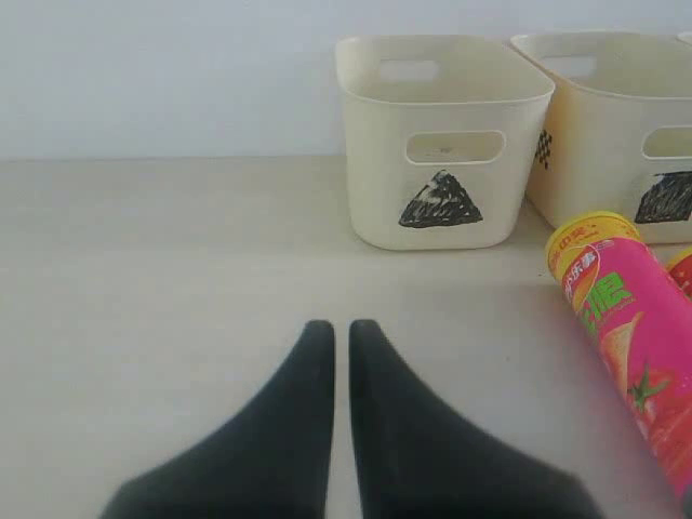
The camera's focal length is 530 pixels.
| camera depth of the table at x=162, y=271 | 46.2 centimetres. |
| the spot at pixel x=98, y=124 / the table at x=162, y=271 distance | 29.7 centimetres. |
| closest between the spot at pixel x=98, y=124 and the spot at pixel x=228, y=281 | The spot at pixel x=228, y=281. |
| depth of the spot at pixel x=519, y=115 | 40.4 centimetres. |
| further back: the spot at pixel x=412, y=176 or the spot at pixel x=591, y=340 | The spot at pixel x=412, y=176. |
| the spot at pixel x=563, y=329 camera distance | 39.8 centimetres. |
